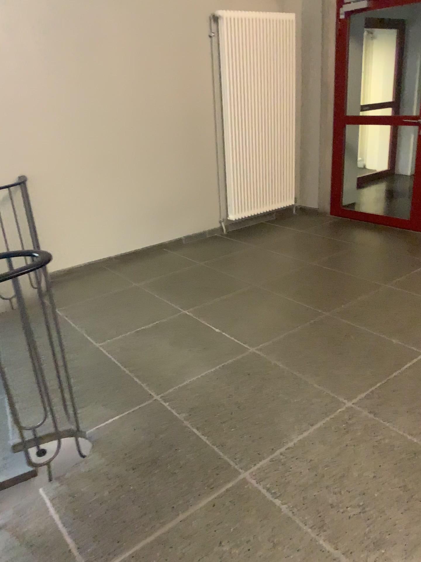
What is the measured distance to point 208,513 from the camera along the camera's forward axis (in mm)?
1729

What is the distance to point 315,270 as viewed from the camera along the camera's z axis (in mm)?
3895

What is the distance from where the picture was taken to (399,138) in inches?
185

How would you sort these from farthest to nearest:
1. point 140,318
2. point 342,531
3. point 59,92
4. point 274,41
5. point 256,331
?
point 274,41
point 59,92
point 140,318
point 256,331
point 342,531

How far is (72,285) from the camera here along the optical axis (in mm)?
3943

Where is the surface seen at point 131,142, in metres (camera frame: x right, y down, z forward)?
(-0.71, -1.21, 4.26)

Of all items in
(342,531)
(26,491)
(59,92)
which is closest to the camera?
(342,531)

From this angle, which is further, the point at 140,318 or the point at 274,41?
the point at 274,41

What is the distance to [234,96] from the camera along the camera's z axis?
470 centimetres

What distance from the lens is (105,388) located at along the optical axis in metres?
2.50

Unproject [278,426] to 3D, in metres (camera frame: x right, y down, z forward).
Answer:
(0.32, 0.69, 2.14)

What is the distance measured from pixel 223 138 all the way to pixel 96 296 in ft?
7.19

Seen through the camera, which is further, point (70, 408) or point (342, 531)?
point (70, 408)

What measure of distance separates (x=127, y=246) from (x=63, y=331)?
5.07 ft

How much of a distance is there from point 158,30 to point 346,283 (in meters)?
2.75

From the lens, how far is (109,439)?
2129mm

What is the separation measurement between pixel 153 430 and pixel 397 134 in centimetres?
399

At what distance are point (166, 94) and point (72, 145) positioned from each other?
1047 millimetres

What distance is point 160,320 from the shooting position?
3215mm

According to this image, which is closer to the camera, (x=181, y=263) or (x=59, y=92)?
(x=59, y=92)

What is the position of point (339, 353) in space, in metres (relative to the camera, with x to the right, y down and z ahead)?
(0.75, 0.45, 2.67)

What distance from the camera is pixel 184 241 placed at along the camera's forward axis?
4852mm

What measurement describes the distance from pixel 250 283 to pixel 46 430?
77.1 inches
